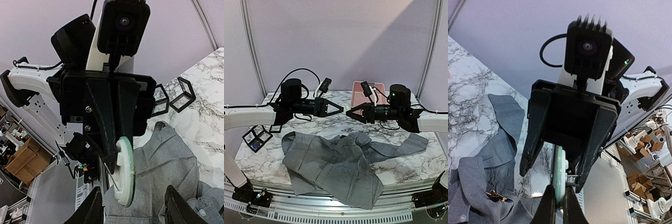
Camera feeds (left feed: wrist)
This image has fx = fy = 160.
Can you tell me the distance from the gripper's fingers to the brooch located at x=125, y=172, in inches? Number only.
1.1

